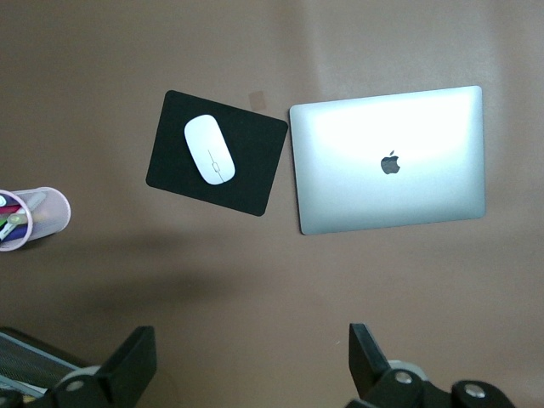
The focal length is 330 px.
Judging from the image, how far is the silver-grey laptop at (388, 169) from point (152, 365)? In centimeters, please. 46.9 centimetres
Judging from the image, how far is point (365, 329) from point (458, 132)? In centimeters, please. 48.4 centimetres
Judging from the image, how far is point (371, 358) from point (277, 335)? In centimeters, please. 49.2 centimetres
